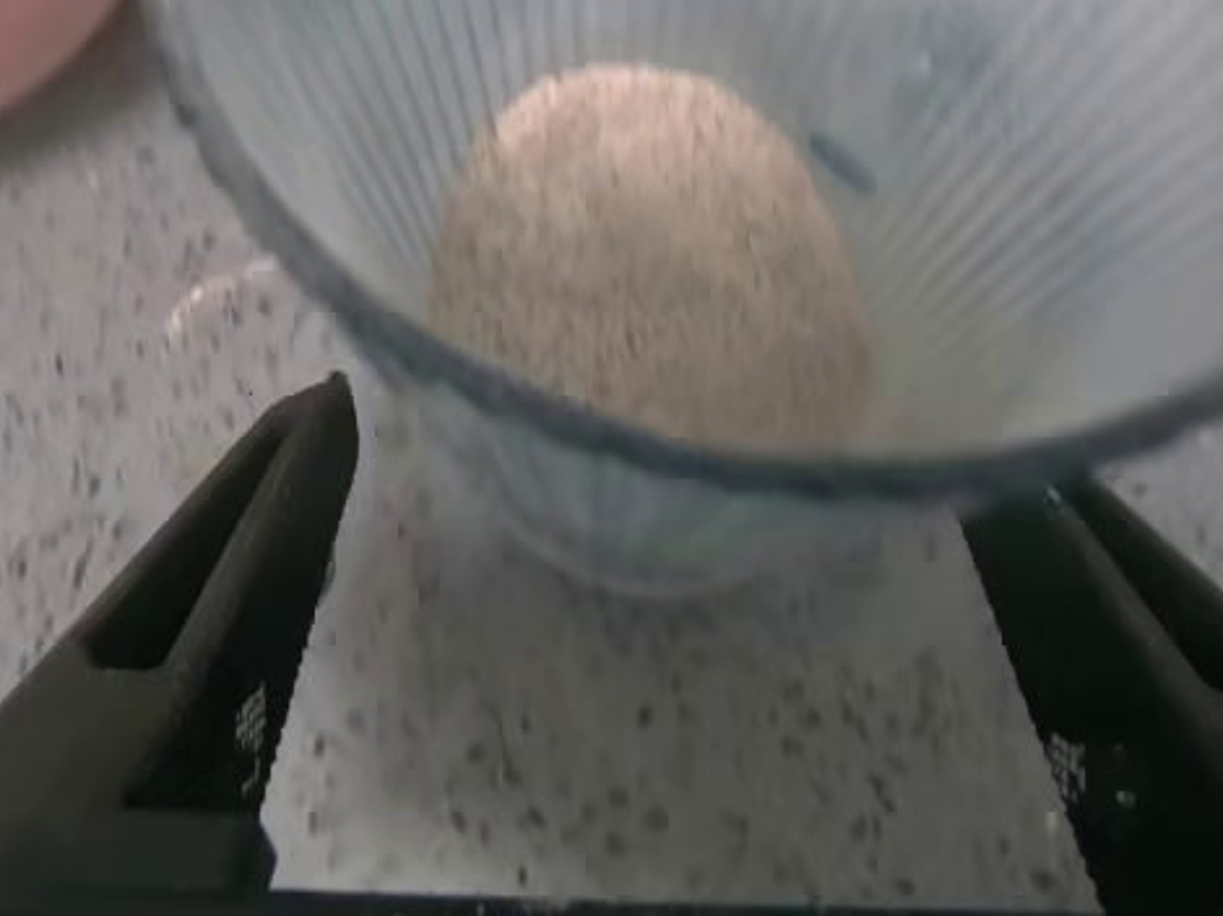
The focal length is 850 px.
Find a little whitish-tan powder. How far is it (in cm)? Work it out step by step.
Pixel: (646, 282)
Edges: (464, 173), (861, 322)
Apparent span = sqrt((861 - 464)^2 + (322 - 173)^2) = 424 px
True span: about 8.0 cm
Distance from the camera = focal length * true span / apparent span = 850 * 8.0 / 424 = 16.0 cm
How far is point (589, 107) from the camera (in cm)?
16.7
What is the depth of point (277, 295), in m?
0.163
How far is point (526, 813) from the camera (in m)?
0.137
